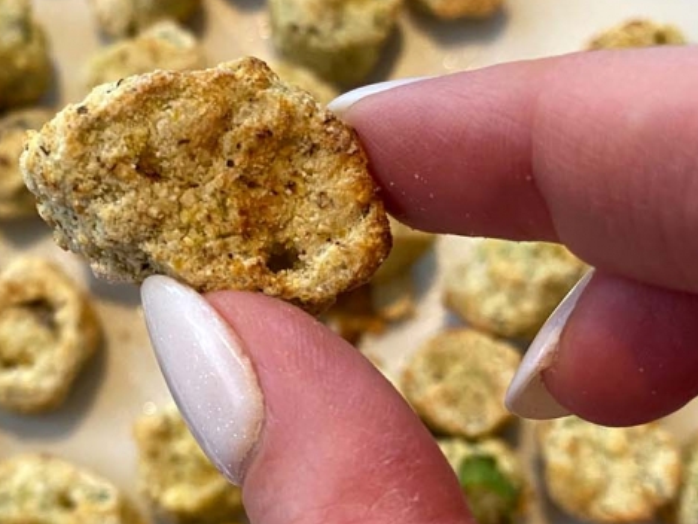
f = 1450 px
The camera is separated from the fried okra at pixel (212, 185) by 11.5 centimetres.
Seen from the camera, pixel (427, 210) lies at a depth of 12.7 centimetres.
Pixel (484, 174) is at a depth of 12.1 centimetres.
